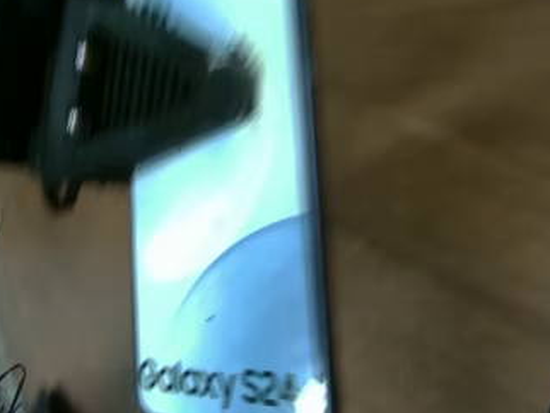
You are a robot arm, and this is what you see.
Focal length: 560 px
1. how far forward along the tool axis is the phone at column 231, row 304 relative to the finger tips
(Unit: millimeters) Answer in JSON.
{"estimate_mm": 54}
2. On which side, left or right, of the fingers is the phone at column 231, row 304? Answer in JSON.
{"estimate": "left"}
